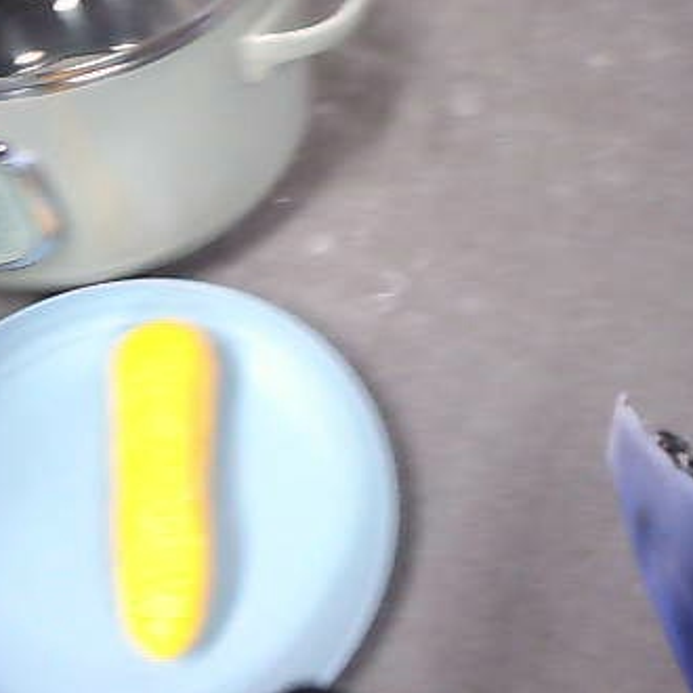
### If someone slid the smooth yellow-orange oblong corn at <162, 370> over to the plate at <17, 673>, would it travel up or down in the frame?
Down.

### Hey, the gripper's getting a bit close to the plate at <17, 673> — which way should it scoot sideways to back off?
Right.

### Is the plate at <17, 673> to the right of the smooth yellow-orange oblong corn at <162, 370> or to the left of it, in the image?
Left.

### Does a 280 mm forward stroke of the gripper carry the fingertips past the smooth yellow-orange oblong corn at <162, 370>? (yes/no)
Yes.

